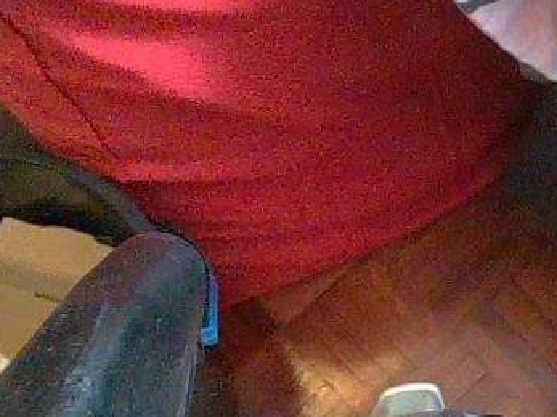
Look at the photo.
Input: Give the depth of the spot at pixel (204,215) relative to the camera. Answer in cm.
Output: 49.7
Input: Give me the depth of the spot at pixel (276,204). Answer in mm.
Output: 514
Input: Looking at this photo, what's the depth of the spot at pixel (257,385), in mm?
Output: 644
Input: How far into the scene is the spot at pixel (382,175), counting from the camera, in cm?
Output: 55.1
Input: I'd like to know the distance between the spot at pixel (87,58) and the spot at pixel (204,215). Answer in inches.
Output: 7.1
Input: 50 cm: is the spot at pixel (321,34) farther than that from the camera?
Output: nope
